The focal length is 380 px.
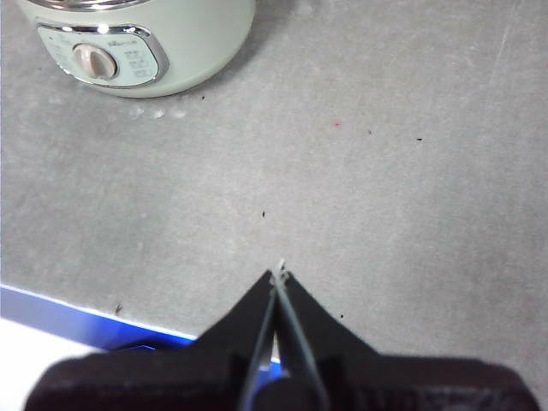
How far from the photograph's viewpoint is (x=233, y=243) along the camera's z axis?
0.379m

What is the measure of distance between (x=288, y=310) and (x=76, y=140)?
416 mm

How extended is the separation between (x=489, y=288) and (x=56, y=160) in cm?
45.6

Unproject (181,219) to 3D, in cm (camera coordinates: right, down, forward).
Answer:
(-10.0, 1.6, 39.1)

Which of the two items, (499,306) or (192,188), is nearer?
(499,306)

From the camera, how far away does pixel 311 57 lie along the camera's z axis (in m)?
0.462

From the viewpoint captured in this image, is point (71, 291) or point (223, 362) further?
point (71, 291)

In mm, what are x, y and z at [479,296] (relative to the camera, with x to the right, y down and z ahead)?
(177, 83, 347)

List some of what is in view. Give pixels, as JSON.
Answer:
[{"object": "blue strip", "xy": [95, 321]}]

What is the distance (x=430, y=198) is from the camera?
386 mm

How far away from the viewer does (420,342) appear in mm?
335

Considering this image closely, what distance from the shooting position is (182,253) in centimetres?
37.8

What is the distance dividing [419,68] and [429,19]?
0.260 ft

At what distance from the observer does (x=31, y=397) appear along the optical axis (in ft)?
0.173

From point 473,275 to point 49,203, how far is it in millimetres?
426

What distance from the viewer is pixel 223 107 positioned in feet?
1.446

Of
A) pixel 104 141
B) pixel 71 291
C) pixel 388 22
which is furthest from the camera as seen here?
pixel 388 22

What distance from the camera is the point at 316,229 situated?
38.1 cm
